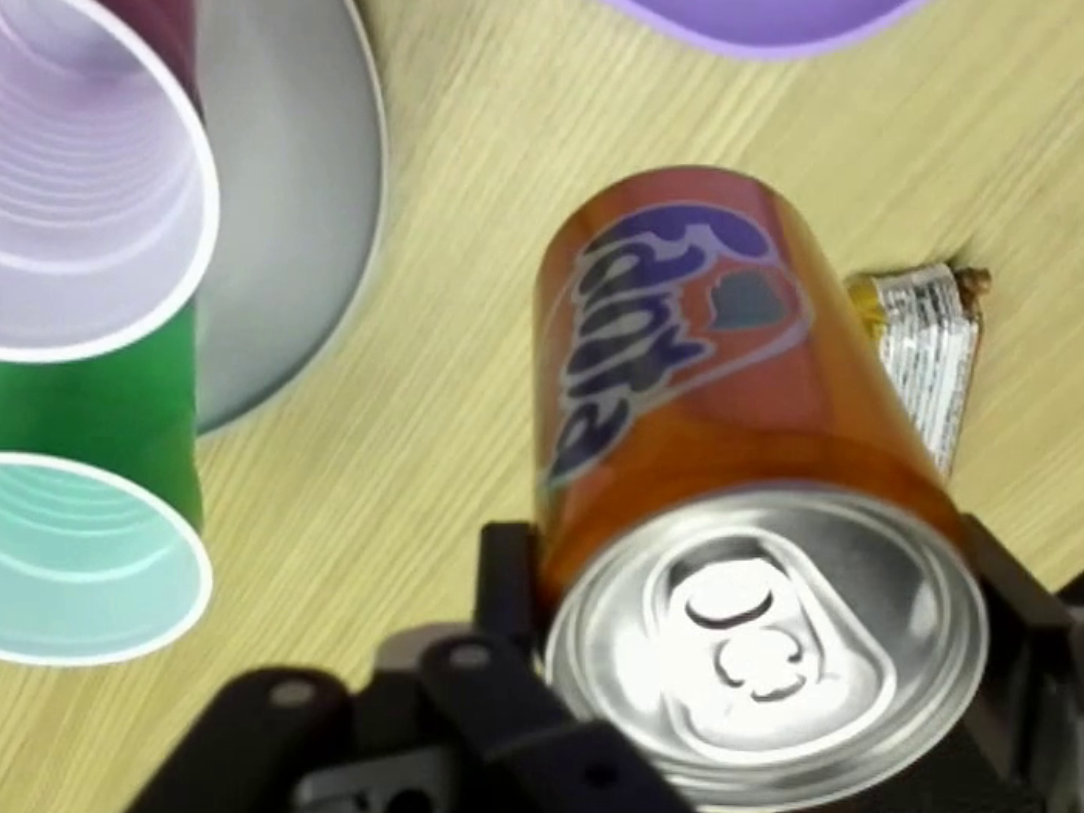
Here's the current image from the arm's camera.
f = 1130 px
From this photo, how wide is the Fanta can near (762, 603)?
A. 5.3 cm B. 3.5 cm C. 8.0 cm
A
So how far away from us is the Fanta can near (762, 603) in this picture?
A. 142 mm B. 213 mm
A
